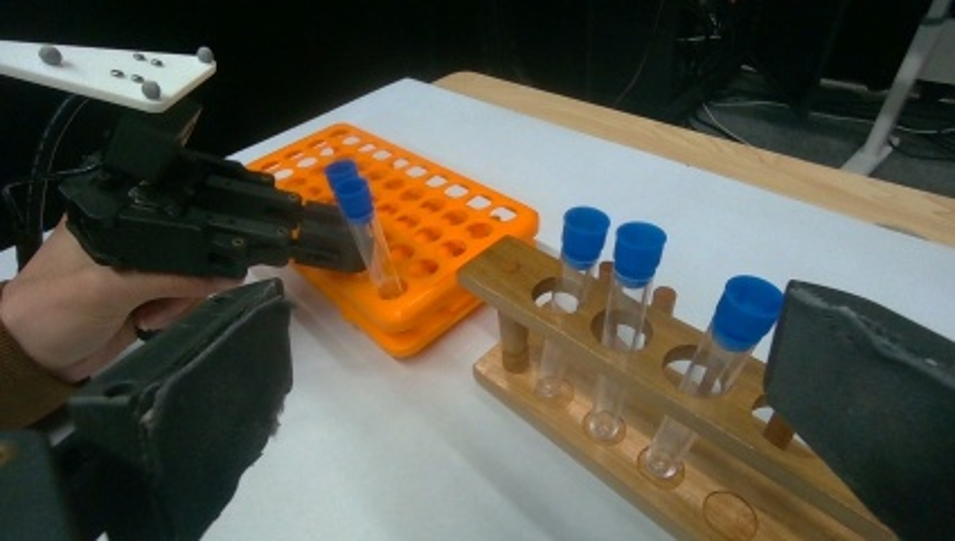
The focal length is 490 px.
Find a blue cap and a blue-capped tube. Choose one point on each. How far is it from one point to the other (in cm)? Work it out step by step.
Blue cap: pixel (584, 219), depth ~ 17.4 cm
Blue-capped tube: pixel (751, 300), depth ~ 13.7 cm
Gap across the image ~ 4.7 cm
Depth gap = 17.4 - 13.7 = 3.7 cm
Straight-line distance = sqrt(gap across the image**2 + depth gap**2) = sqrt(4.7**2 + 3.7**2) = 6.0 cm
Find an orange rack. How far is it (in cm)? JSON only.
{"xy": [447, 217], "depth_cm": 32.2}
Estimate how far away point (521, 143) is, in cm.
48.1
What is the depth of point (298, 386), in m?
0.29
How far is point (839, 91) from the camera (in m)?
1.80
